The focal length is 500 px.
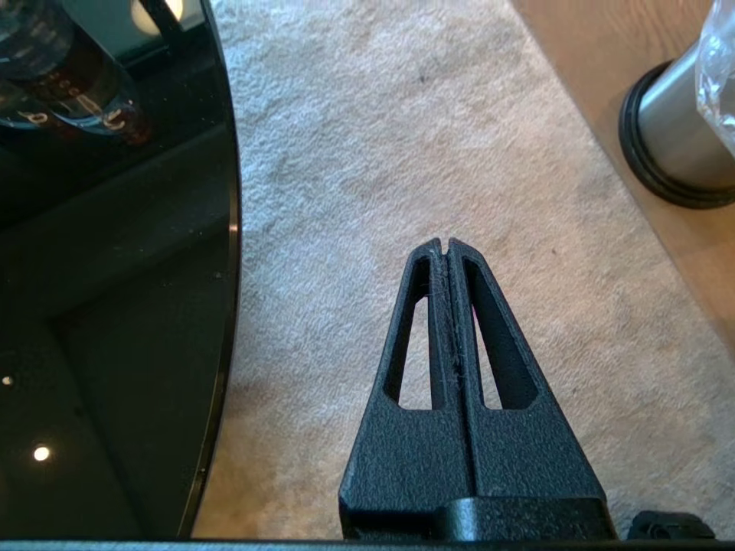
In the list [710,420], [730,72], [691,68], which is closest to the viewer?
[730,72]

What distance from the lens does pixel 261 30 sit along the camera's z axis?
768mm

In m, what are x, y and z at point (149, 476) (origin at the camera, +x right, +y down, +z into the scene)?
(-0.097, 0.090, 0.228)

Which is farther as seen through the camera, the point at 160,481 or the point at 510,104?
the point at 510,104

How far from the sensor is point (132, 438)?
0.233 meters

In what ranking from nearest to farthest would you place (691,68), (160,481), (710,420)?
(160,481) → (691,68) → (710,420)

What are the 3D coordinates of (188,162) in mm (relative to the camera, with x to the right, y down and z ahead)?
(-90, -56, 260)

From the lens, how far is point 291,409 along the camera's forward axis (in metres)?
0.663

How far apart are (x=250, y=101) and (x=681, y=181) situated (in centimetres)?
62.6

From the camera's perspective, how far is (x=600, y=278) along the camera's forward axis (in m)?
0.679

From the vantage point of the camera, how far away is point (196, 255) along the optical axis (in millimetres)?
248

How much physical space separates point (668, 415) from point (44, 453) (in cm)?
69.3

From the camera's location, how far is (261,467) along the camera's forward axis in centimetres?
65.0

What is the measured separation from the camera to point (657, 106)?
654 millimetres

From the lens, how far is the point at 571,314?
0.672 m

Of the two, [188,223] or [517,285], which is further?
[517,285]

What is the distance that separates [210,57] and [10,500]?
23.1cm

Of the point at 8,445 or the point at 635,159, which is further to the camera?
the point at 635,159

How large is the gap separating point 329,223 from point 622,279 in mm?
416

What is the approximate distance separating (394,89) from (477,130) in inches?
5.34

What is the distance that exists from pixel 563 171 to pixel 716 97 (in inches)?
9.93

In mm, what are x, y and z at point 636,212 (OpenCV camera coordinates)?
(385, -90, 695)

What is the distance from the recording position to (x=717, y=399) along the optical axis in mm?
644
